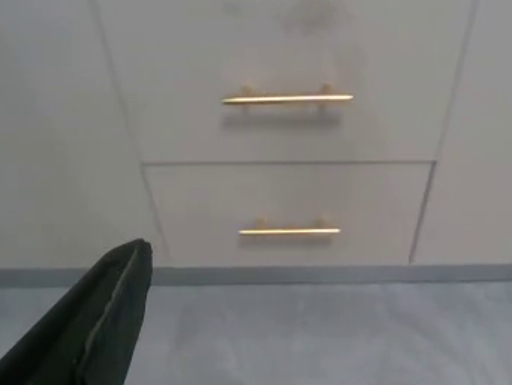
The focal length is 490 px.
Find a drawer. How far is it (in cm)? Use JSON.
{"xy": [360, 198], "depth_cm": 67.8}
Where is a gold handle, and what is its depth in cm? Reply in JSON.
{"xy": [247, 98], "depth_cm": 54.0}
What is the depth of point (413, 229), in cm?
72.7
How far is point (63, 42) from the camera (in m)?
0.52
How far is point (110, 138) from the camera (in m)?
0.61
